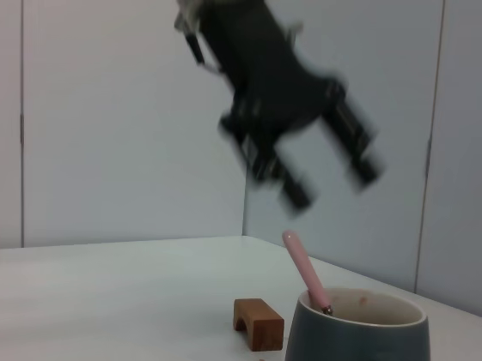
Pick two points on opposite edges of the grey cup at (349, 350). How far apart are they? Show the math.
Real size ≈ 8.2 cm
Edges: (287, 350), (429, 350)
Size in pixels = 429 - 287 = 142 px
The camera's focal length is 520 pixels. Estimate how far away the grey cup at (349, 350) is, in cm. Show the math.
Distance from the camera = focal length * real size / size in pixels = 520 * 8.2 / 142 = 30.0 cm
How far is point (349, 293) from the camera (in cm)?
36.1
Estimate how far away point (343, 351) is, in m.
0.294
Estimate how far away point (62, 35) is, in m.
0.813
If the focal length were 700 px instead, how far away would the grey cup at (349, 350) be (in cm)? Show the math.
Distance from the camera = focal length * real size / size in pixels = 700 * 8.2 / 142 = 40.4 cm
